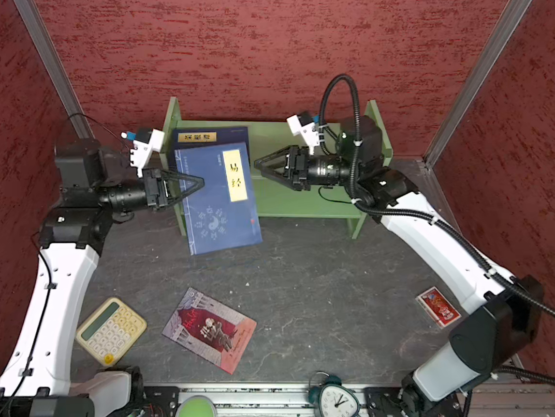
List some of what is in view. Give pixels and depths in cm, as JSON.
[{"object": "red magazine", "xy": [211, 332], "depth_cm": 84.8}, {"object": "cream yellow calculator", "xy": [114, 328], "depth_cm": 83.7}]
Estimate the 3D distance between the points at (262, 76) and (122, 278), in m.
0.687
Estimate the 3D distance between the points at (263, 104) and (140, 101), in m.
0.385
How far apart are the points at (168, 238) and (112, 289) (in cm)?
20.0
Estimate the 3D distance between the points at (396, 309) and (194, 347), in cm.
51.4
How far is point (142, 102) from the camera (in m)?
1.090
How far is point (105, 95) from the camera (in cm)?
107.7
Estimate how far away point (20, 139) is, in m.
0.858
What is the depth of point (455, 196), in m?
1.152
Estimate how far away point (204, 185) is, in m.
0.623
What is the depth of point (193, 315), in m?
0.878
